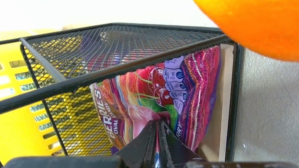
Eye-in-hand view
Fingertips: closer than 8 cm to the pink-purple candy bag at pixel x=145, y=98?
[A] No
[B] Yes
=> B
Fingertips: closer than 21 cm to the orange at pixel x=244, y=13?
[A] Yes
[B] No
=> A
